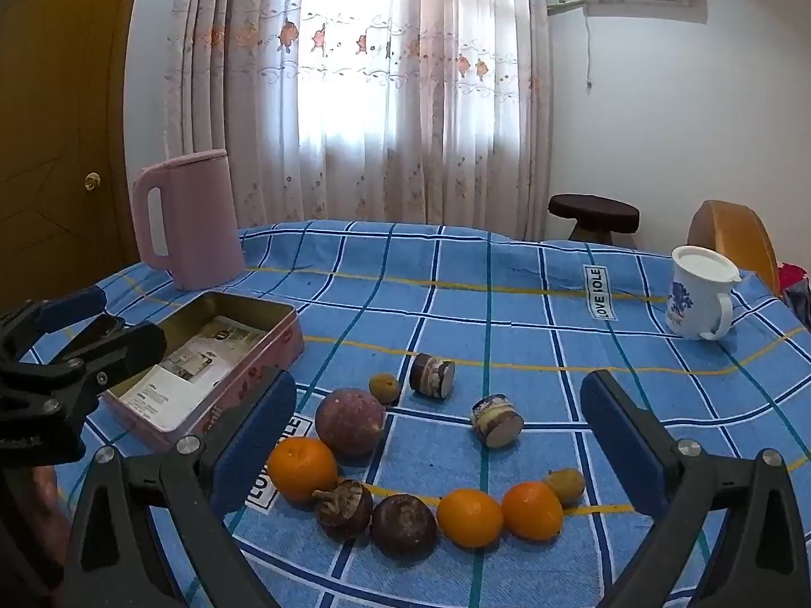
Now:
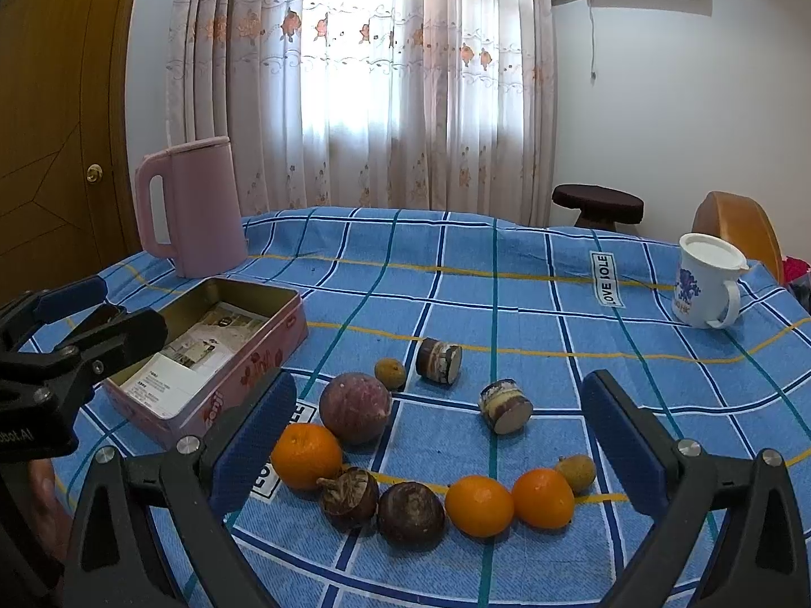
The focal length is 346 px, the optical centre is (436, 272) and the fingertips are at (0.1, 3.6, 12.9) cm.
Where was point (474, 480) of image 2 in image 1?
[465, 493]
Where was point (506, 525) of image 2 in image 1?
[496, 535]
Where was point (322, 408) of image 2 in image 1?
[318, 422]
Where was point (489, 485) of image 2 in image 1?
[479, 498]
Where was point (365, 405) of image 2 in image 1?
[359, 420]
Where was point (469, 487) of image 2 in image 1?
[460, 499]
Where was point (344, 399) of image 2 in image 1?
[339, 413]
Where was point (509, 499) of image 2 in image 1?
[499, 511]
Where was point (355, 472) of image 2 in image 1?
[350, 484]
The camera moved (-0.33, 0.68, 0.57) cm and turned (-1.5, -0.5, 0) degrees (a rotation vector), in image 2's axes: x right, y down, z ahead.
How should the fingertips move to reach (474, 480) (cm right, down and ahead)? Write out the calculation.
Match in image 1: (465, 493)
Lens distortion: too large to triangulate
Depth by eye ≈ 16.4 cm
Right of the camera ≈ 2.1 cm
Down from the camera ≈ 11.4 cm
Offset = (right, down, depth) - fingertips = (2.1, 11.4, 16.4) - (0.1, 3.6, 12.9) = (2.0, 7.8, 3.5) cm
Between the fingers? no
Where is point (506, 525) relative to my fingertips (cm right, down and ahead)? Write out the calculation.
Match in image 1: (496, 535)
Lens distortion: too large to triangulate
Depth by eye ≈ 14.8 cm
Right of the camera ≈ 3.8 cm
Down from the camera ≈ 13.7 cm
Offset = (right, down, depth) - fingertips = (3.8, 13.7, 14.8) - (0.1, 3.6, 12.9) = (3.7, 10.1, 1.9) cm
Between the fingers? no
